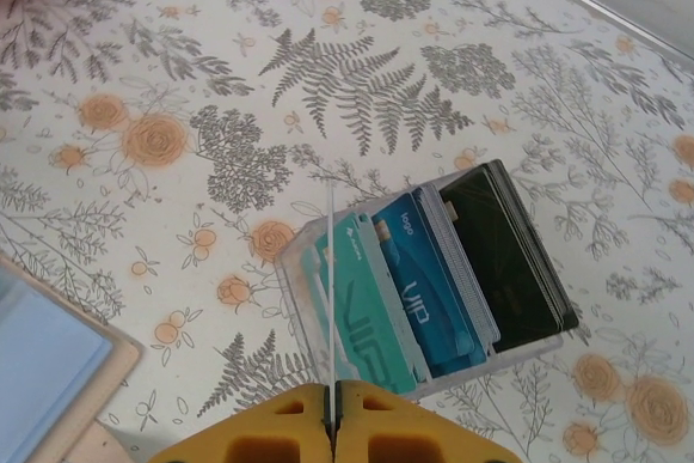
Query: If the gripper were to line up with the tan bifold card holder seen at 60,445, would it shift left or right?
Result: Left
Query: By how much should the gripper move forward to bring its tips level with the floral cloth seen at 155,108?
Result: 25.7 cm
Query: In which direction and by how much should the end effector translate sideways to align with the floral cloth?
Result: 12.0 cm to the left
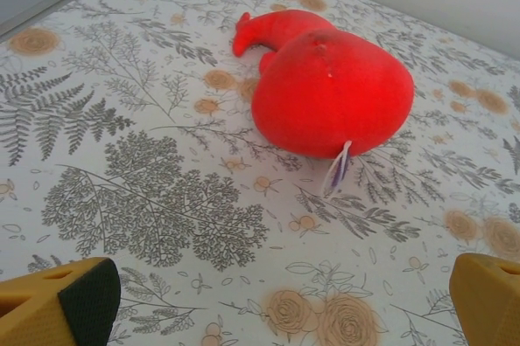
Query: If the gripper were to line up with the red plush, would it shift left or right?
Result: Right
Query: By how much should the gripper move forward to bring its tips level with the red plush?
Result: 16.1 cm
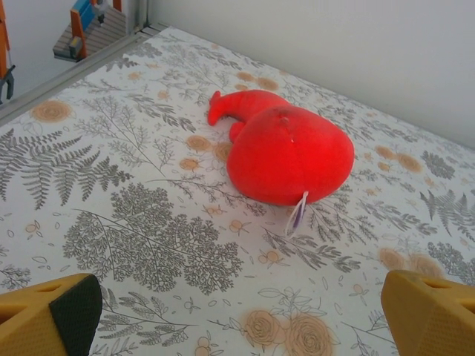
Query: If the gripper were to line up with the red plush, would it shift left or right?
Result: Right
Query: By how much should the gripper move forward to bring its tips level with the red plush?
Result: 17.7 cm
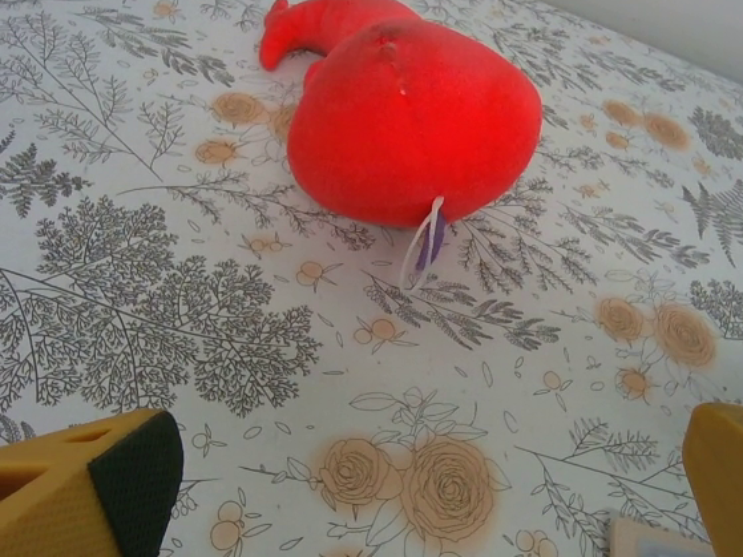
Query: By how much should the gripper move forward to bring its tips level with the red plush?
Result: 15.4 cm
